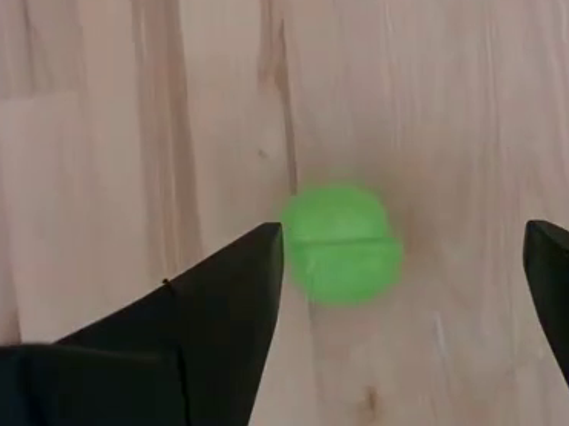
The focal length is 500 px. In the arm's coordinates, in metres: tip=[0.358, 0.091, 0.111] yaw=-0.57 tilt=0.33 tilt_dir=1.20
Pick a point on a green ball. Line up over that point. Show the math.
Green ball: pixel (339, 242)
Where the gripper would land: (394, 189)
Offset right in the picture ~ -0.022 m
Offset up in the picture ~ -0.016 m
Picture right, in the arm's axes = (cos(yaw), sin(yaw)) = (cos(-0.57), sin(-0.57)) = (0.842, -0.540)
Picture up, in the arm's axes = (-sin(yaw), cos(yaw)) = (0.540, 0.842)
Move = offset right * picture right + offset up * picture up = -0.022 * (0.842, -0.540) + (-0.016) * (0.540, 0.842) = (-0.027, -0.002) m
Goal = tip + move = (0.358, 0.091) + (-0.027, -0.002) = (0.331, 0.089) m
Distance to move = sqrt((-0.027)**2 + (-0.002)**2) = 0.027 m
Lined up already (within 0.02 m)? 0.027 >= 0.02, so no
